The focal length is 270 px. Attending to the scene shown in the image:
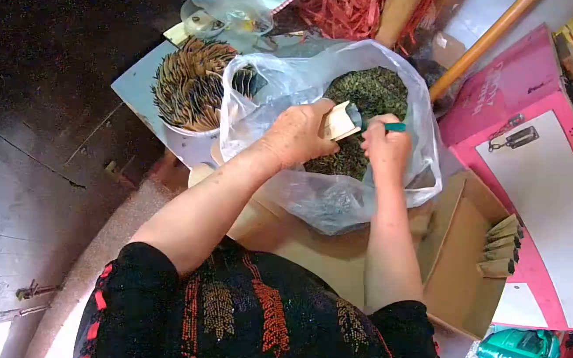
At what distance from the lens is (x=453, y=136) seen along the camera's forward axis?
0.828m

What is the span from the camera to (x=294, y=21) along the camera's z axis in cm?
54.1

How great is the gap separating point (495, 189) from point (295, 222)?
1.823 feet

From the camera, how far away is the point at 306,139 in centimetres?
33.0

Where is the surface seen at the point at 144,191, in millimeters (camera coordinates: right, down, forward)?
(-493, 44, 843)

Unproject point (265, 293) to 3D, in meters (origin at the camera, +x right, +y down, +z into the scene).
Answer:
(-0.022, 0.115, 0.254)

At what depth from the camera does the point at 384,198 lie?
37.2 cm

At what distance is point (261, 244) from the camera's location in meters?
0.462

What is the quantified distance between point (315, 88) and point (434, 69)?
62.7 cm

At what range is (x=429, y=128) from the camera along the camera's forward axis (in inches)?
16.15

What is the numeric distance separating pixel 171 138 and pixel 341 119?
305mm

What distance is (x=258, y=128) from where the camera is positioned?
16.84 inches

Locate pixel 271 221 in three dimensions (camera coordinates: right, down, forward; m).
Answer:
(-0.025, 0.073, 0.456)

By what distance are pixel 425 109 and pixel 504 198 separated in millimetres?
431

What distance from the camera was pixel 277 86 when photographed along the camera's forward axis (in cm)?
37.3

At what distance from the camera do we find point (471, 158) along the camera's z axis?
1.886 feet

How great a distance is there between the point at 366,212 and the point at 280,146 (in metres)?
0.188
